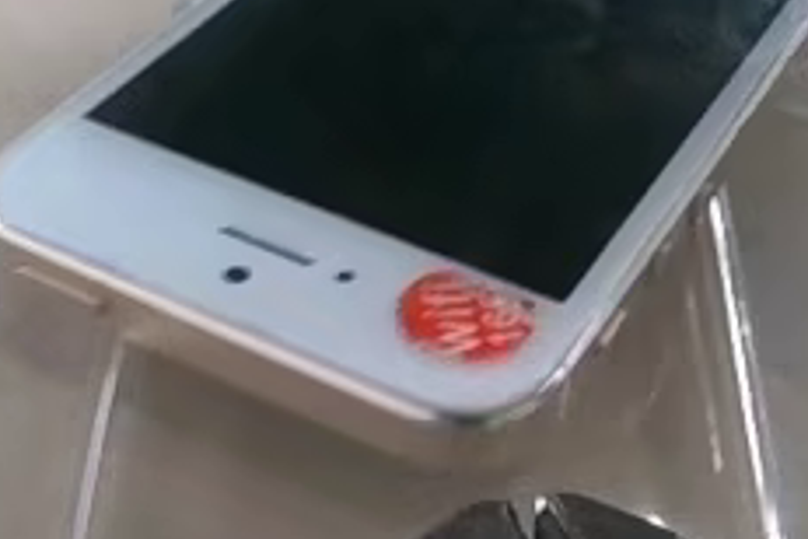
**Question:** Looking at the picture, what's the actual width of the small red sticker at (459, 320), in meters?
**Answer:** Looks like 0.010 m.

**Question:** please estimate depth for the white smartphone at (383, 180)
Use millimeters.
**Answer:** Close to 124 mm.

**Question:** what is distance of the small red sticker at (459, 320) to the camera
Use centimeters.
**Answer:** About 11.1 cm.

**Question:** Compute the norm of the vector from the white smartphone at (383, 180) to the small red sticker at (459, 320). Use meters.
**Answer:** Somewhere around 0.019 m.

